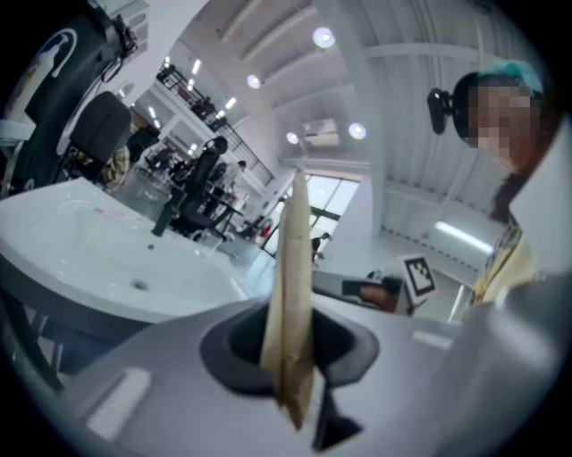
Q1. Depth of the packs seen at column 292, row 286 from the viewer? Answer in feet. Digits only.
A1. 0.3

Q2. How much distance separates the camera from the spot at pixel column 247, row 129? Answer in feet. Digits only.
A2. 16.9

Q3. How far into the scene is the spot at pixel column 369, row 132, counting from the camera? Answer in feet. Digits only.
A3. 4.0

